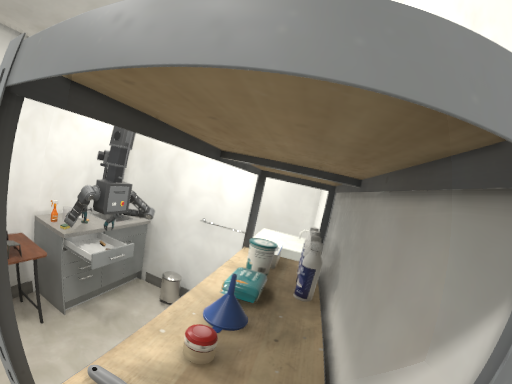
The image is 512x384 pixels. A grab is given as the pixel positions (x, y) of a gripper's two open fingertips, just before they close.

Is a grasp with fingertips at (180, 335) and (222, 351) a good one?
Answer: Yes

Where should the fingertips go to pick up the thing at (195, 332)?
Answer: [[178, 339], [221, 348]]

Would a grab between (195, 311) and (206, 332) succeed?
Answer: No

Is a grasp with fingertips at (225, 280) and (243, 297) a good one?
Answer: Yes

